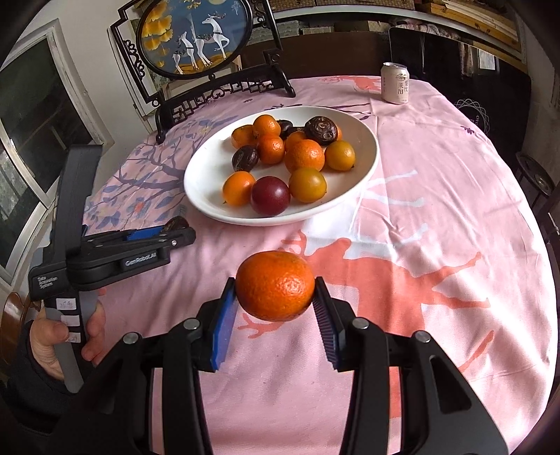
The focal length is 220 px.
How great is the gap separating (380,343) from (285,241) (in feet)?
0.500

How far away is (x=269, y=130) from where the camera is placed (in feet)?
0.891

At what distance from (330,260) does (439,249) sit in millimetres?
108

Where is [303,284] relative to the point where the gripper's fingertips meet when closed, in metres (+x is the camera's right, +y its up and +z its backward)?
(0.012, 0.008, 0.023)

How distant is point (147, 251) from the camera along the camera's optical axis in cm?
14.0

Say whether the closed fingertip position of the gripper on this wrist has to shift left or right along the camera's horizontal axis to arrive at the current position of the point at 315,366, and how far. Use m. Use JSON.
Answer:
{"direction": "right", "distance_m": 0.027}

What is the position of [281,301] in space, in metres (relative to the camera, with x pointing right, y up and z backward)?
(0.002, -0.035, -0.101)

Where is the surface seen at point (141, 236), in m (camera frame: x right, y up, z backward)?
(-0.148, -0.008, -0.203)

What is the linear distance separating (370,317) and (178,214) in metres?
0.259

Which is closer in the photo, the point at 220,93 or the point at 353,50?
the point at 220,93

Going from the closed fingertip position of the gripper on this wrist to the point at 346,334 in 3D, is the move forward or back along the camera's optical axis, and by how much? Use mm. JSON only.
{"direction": "back", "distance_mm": 56}

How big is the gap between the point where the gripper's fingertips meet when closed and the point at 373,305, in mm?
82

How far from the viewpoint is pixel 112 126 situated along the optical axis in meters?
0.963

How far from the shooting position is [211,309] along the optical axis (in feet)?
0.289

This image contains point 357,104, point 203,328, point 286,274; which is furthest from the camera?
point 357,104

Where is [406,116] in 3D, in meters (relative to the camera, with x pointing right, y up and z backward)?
(0.231, 0.201, -0.296)

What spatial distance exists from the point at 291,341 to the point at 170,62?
0.640 m

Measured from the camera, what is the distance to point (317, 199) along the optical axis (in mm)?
213

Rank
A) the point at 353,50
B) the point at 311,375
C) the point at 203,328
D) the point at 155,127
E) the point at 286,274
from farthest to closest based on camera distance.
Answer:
the point at 155,127
the point at 353,50
the point at 311,375
the point at 286,274
the point at 203,328

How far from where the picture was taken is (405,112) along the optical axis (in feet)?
1.005

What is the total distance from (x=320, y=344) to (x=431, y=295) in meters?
0.100

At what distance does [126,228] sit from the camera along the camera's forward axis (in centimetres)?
28.9

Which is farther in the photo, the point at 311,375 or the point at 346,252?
the point at 346,252

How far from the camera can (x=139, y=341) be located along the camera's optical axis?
0.200 ft

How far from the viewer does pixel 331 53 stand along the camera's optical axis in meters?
0.810

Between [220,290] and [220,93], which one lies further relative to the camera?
[220,93]

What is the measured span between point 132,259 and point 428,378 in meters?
0.174
